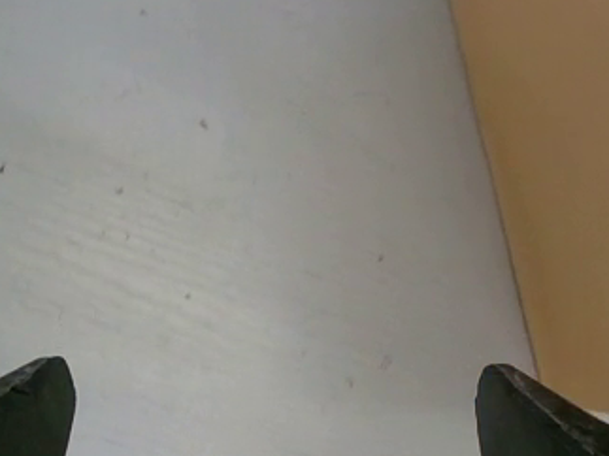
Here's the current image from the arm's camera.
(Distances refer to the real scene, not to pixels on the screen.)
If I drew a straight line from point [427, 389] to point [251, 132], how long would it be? About 5.3 in, straight-line.
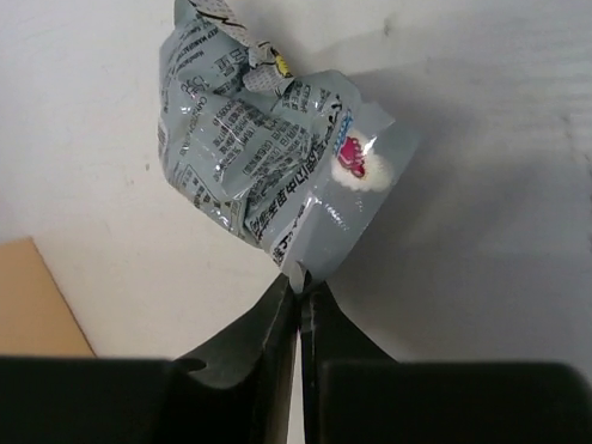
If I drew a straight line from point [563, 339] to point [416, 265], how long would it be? About 1.6 in, straight-line.
